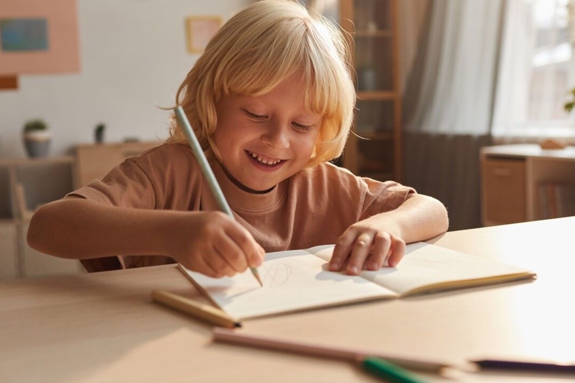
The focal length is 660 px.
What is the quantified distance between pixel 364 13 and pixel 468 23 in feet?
2.51

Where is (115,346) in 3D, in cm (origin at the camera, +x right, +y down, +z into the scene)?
(-14, 13, 54)

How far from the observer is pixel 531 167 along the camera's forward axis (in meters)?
3.03

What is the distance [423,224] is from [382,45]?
3.62 m

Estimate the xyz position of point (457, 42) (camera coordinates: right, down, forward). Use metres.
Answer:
(1.02, -0.89, 3.95)

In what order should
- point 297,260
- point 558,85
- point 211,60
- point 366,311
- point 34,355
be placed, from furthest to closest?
point 558,85 → point 211,60 → point 297,260 → point 366,311 → point 34,355

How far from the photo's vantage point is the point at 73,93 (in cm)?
406

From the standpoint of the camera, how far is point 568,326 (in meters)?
0.58

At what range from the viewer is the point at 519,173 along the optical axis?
312cm

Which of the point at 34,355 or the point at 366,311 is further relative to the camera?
the point at 366,311

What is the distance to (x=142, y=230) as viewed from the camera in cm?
77

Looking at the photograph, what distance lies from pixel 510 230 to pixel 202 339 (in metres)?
0.66

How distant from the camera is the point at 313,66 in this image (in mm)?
1156

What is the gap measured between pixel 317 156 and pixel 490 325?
0.78 metres

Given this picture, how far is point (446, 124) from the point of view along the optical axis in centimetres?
412

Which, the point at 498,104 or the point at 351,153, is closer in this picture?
the point at 498,104

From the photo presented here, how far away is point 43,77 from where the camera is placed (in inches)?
158

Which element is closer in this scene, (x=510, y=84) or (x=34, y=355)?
(x=34, y=355)

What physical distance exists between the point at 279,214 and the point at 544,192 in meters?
2.14

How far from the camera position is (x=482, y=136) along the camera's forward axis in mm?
3819

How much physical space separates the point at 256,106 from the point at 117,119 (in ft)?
10.5

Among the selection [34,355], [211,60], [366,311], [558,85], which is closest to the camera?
[34,355]

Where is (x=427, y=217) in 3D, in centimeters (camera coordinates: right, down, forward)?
(22, 4, 103)
